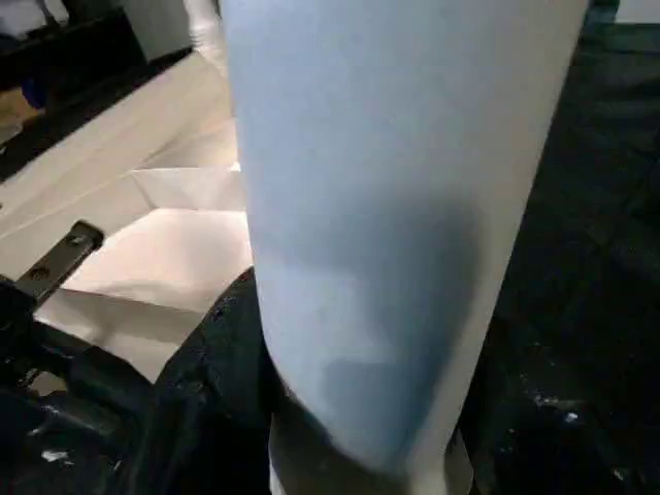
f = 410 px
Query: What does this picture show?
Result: A large pale, rounded object stands upright in front of the camera, with a white open box behind it on the left and dark material around it.
Query: Can you tell how far pixel <482, 199> is from the camera?
Result: about 5.3 cm
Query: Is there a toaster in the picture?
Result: No, there isn't.
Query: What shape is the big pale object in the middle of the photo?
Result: Roughly cylindrical, narrowing towards the bottom.
